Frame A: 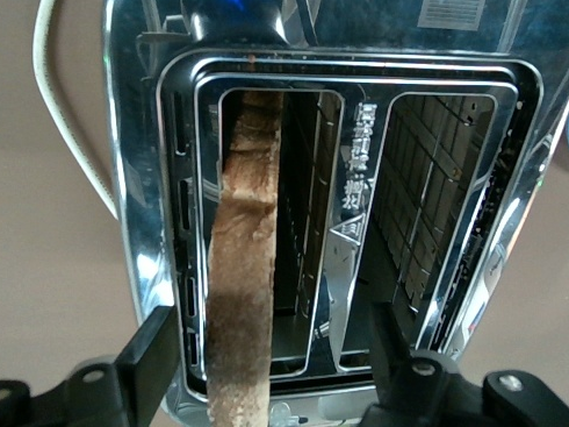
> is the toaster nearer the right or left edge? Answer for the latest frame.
Right
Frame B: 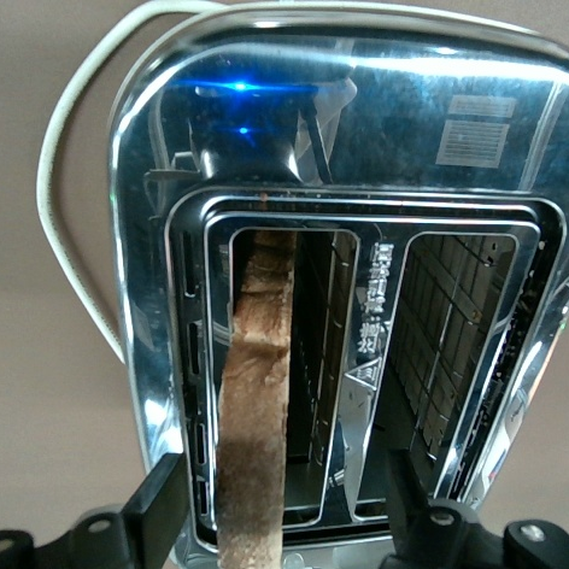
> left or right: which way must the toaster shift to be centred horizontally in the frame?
Left
